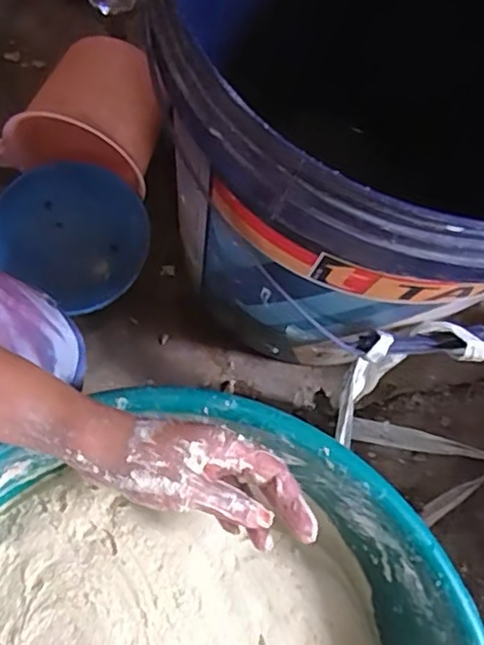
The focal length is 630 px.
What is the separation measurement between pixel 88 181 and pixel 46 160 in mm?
46

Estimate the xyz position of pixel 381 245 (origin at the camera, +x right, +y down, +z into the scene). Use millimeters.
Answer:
(61, -35, 279)

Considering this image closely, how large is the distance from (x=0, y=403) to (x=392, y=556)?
0.975 ft

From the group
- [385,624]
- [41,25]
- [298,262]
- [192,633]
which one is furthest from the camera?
[41,25]

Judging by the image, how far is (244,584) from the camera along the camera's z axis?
486 mm

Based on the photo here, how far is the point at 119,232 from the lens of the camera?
0.615 m

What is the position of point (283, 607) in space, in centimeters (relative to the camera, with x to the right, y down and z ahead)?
(2.9, 21.1, 48.8)

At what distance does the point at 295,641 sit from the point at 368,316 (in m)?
0.250

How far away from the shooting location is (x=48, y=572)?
1.550 feet

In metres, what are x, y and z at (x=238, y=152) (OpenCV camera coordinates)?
(-0.002, -0.078, 0.283)

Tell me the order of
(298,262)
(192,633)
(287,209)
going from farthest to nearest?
1. (192,633)
2. (298,262)
3. (287,209)

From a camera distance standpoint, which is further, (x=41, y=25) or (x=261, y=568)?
(x=41, y=25)

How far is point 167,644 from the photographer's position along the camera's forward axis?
1.521 feet

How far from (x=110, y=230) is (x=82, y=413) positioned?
0.288 meters

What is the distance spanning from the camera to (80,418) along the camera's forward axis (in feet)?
1.215

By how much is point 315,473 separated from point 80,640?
206mm

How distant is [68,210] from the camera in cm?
62.1

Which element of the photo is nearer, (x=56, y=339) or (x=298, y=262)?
(x=298, y=262)

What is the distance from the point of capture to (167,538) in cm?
48.7

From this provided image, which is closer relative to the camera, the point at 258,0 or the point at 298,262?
the point at 298,262

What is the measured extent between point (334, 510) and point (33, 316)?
0.916 ft

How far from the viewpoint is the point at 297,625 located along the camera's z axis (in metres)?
0.488

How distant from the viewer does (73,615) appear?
46.1 centimetres
